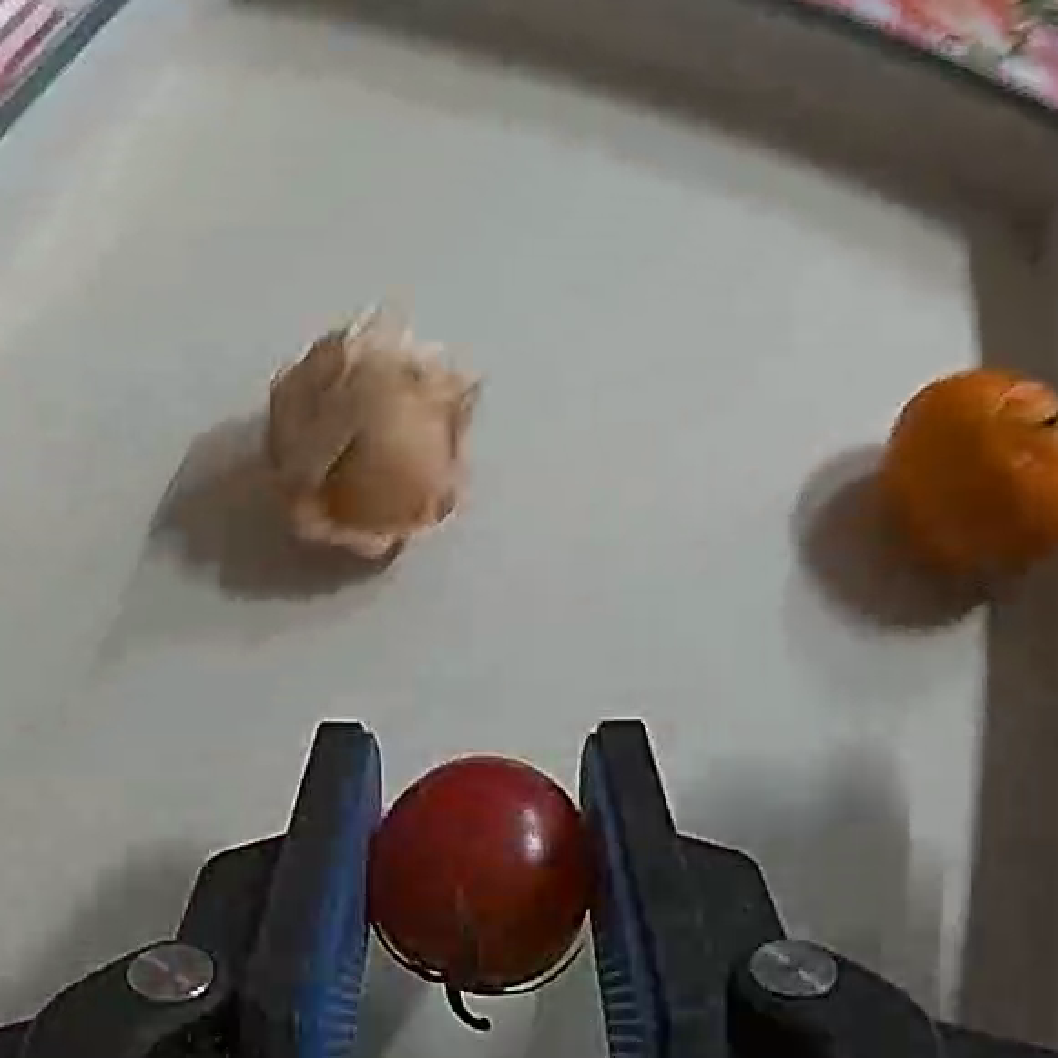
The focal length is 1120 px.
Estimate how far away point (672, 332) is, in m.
0.207
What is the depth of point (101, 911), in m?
0.134
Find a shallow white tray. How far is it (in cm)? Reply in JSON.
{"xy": [68, 366], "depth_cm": 18.1}
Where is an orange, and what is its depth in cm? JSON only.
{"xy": [982, 470], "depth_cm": 16.9}
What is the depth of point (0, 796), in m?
0.140
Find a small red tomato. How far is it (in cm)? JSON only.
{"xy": [481, 871], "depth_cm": 10.7}
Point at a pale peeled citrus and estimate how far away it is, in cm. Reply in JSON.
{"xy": [372, 430], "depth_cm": 15.4}
